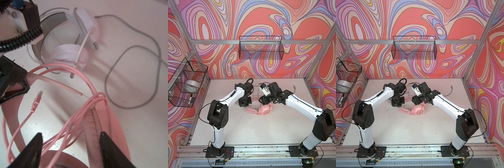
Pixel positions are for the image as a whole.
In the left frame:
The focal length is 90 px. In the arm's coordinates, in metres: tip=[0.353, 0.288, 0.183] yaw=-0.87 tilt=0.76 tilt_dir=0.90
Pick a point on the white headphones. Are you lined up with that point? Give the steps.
White headphones: pixel (73, 36)
Where the gripper would land if lowered straight down: (81, 120)
Error right in the picture ≈ -0.019 m
Error up in the picture ≈ 0.252 m
Picture right, in the arm's axes = (cos(yaw), sin(yaw)) = (cos(-0.87), sin(-0.87)) = (0.645, -0.764)
Picture up, in the arm's axes = (-sin(yaw), cos(yaw)) = (0.764, 0.645)
Move = error right × picture right + error up × picture up = -0.019 × (0.645, -0.764) + 0.252 × (0.764, 0.645) = (0.180, 0.177) m
New position = tip + move = (0.353, 0.288) + (0.180, 0.177) = (0.533, 0.465) m
Length of the move = √(0.180² + 0.177²) = 0.252 m
Lined up (within 0.02 m)? 0.252 ≥ 0.02, so no
